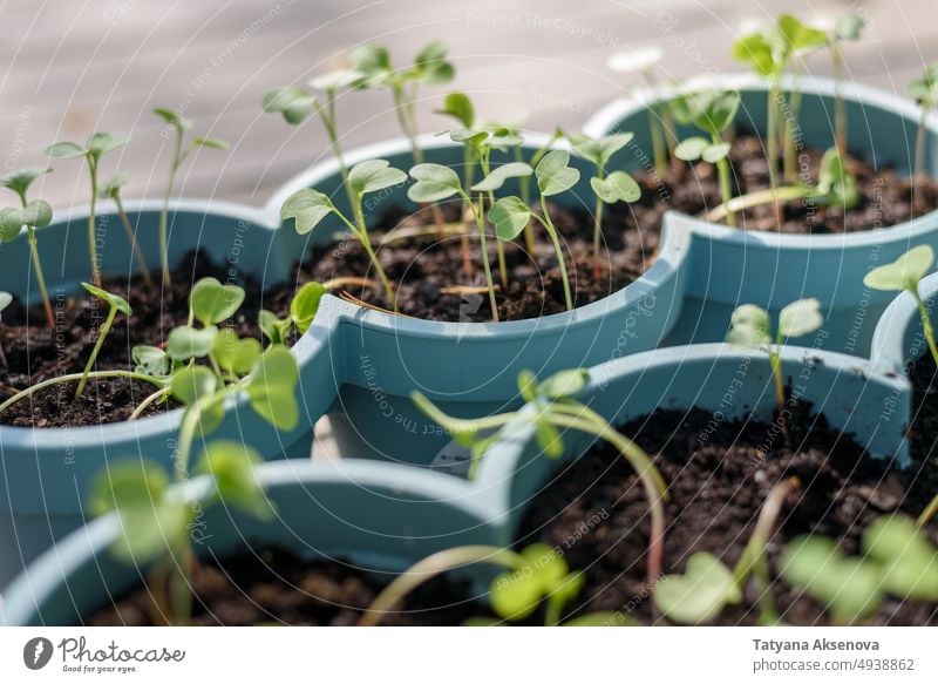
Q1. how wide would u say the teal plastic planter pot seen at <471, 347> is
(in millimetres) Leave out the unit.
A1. 87

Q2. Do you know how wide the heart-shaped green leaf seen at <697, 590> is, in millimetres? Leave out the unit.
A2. 16

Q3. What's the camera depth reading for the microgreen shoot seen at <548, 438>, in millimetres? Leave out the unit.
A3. 383

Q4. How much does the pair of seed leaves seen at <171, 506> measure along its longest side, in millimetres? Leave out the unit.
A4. 34

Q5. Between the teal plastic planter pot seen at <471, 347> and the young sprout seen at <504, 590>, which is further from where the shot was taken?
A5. teal plastic planter pot

